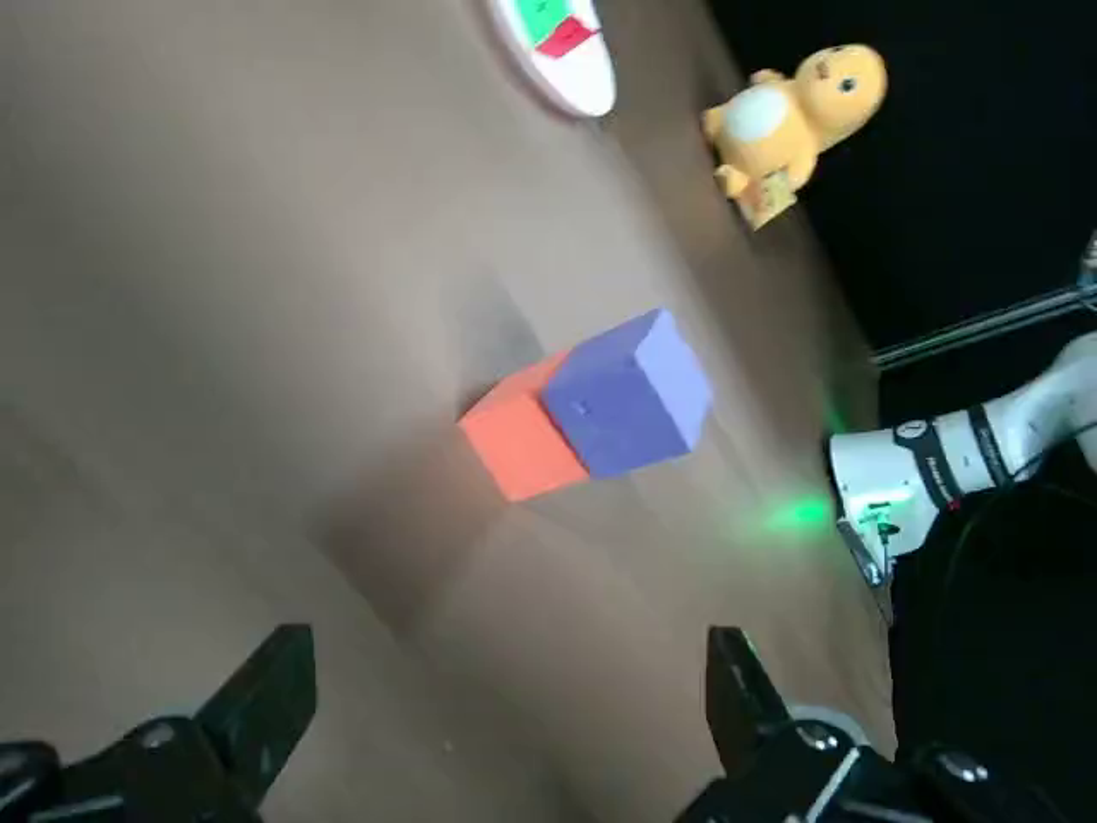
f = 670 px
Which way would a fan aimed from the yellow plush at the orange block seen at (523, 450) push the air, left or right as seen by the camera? Left
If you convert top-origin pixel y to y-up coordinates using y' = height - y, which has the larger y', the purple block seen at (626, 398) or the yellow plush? The yellow plush
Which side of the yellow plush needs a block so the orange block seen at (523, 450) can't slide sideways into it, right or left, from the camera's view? Left
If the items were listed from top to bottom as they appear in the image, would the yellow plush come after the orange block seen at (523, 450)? No
